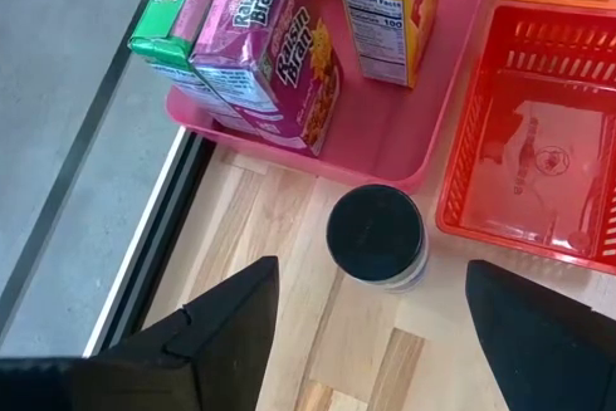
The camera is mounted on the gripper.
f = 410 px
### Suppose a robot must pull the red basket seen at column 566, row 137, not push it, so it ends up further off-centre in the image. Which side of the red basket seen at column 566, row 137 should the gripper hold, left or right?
right

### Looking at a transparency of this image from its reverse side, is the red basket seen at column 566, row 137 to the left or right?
left

